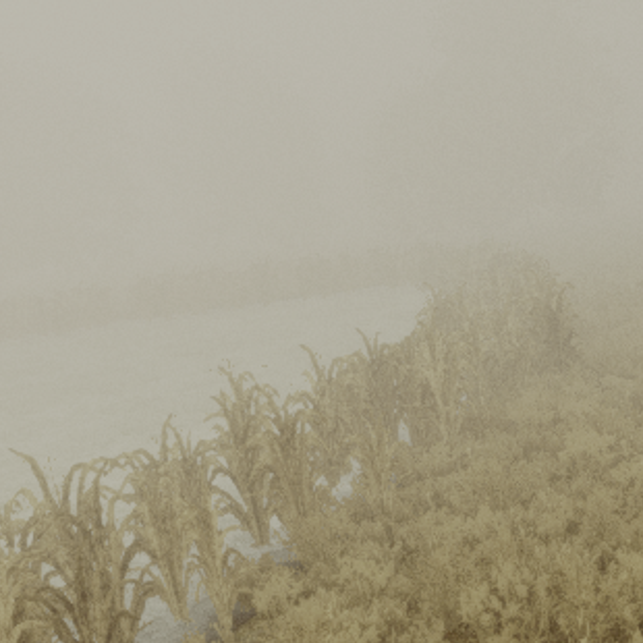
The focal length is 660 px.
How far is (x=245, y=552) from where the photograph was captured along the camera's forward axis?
821 cm

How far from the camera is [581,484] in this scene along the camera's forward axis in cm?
730

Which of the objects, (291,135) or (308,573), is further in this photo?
(291,135)

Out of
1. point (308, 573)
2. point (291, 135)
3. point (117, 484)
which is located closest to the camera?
point (308, 573)

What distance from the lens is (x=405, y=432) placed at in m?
11.3

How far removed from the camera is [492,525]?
672cm

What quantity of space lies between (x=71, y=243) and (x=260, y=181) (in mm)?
17672

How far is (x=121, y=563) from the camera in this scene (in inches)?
254

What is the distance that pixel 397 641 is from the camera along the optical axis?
579 centimetres

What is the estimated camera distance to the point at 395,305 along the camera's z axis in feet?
85.0

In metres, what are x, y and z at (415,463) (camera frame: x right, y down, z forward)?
(1.31, 1.88, 8.84)

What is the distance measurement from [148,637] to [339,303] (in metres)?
21.7

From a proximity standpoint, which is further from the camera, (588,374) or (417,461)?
(588,374)

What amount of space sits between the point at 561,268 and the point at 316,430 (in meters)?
18.6

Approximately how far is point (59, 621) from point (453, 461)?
198 inches

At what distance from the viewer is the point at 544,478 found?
24.6ft

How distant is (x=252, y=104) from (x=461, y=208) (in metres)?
21.3

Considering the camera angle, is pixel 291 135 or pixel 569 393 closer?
pixel 569 393

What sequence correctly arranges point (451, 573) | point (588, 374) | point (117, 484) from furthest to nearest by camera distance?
1. point (117, 484)
2. point (588, 374)
3. point (451, 573)

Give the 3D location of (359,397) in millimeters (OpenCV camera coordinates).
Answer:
(630, 1094, 9846)
